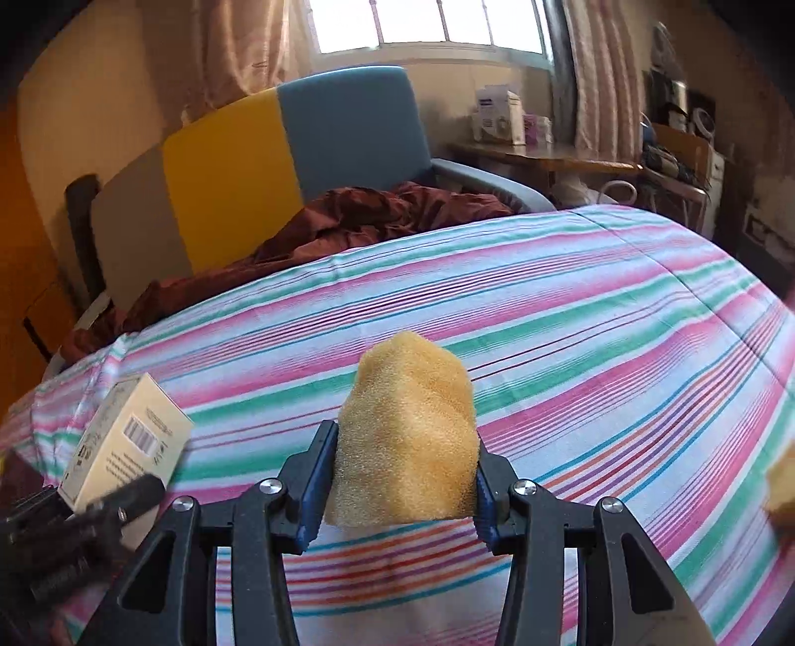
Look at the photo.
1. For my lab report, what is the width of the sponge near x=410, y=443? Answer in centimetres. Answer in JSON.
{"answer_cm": 4.5}
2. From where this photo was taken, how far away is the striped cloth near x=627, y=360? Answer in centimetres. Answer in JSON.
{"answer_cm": 15.5}
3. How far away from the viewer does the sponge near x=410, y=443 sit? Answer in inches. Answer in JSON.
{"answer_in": 3.1}
